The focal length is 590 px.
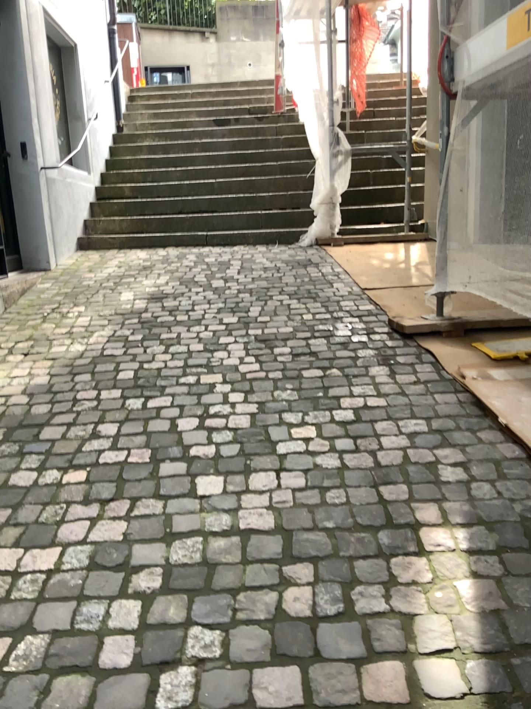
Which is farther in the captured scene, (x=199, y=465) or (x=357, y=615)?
(x=199, y=465)

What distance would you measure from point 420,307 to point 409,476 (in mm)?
1659

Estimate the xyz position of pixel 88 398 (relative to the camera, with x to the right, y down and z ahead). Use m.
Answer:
(-0.74, 0.22, 2.47)

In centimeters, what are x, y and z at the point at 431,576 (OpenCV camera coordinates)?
(41, 56, 143)

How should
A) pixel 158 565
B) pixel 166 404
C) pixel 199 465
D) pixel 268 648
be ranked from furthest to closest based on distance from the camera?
pixel 166 404
pixel 199 465
pixel 158 565
pixel 268 648

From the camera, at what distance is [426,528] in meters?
1.60

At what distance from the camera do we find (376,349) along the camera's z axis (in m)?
2.85

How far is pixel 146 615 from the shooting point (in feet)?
4.47

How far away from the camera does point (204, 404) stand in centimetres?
238

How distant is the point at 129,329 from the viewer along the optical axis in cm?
328

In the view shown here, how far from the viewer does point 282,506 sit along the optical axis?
173 cm

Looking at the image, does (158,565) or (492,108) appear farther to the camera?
(492,108)

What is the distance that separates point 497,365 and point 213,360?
4.20 ft

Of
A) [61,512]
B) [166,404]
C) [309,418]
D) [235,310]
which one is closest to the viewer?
[61,512]

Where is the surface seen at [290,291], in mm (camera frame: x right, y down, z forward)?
(174, -372, 3904)

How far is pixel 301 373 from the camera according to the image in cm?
261

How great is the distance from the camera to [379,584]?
1.42 metres

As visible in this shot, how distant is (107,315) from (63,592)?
7.49ft

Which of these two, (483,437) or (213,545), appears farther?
(483,437)

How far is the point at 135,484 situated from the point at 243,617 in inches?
26.3

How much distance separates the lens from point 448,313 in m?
3.11

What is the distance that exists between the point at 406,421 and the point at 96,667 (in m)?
1.35

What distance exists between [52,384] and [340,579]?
168cm
